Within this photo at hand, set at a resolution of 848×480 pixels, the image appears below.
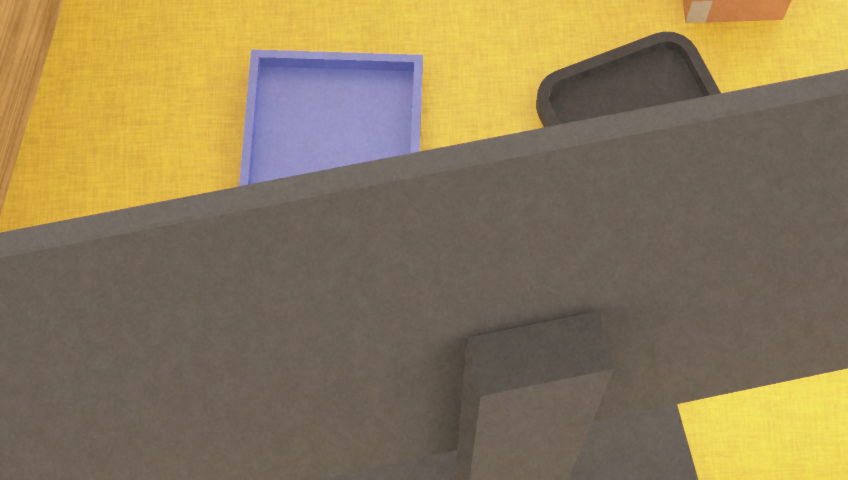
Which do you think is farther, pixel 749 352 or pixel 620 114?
pixel 749 352

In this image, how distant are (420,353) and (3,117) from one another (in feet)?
1.325

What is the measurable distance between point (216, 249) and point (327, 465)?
0.316 meters

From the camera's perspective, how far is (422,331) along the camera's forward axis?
23.04 inches

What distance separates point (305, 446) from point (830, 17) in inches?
18.97

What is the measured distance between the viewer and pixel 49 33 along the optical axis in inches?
37.85

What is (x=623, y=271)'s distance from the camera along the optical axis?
0.569 meters

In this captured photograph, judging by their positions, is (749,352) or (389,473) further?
(389,473)

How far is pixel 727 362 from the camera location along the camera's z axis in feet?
2.414

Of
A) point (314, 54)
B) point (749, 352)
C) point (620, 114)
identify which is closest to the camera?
point (620, 114)

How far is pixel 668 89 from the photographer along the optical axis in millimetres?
951

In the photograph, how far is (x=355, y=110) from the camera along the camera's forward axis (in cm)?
94.6

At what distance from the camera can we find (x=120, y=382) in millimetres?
565

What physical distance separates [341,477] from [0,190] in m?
0.279

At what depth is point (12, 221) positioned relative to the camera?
0.921 metres

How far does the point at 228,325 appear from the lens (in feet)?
1.742

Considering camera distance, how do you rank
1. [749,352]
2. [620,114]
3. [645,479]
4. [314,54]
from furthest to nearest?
[314,54]
[645,479]
[749,352]
[620,114]

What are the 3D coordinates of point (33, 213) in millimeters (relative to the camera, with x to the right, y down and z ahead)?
(-243, -16, 923)

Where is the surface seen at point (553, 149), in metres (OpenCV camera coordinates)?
(0.039, -0.027, 0.447)

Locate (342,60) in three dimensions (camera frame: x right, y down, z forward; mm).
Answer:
(-52, -114, 946)

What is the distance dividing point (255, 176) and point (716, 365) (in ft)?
1.089

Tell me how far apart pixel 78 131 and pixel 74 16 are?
8.4cm

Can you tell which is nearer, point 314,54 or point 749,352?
point 749,352
